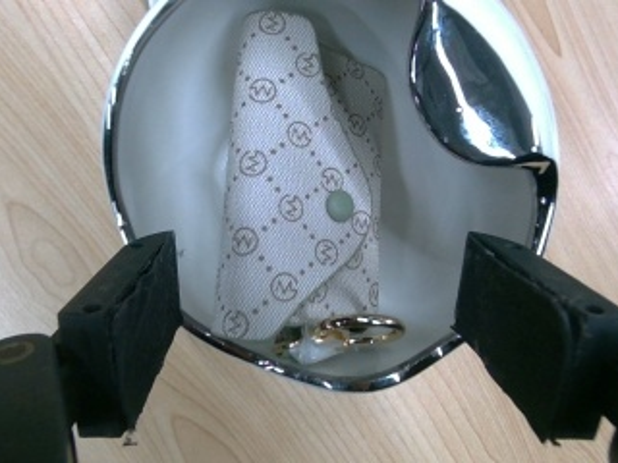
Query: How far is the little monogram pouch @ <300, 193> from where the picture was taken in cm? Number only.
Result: 13.3
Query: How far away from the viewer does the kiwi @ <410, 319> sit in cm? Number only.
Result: can't see any kiwi
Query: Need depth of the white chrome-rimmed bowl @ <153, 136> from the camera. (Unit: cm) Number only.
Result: 13.5
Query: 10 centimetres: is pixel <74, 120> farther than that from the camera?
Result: yes
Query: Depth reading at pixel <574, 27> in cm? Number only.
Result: 23.9
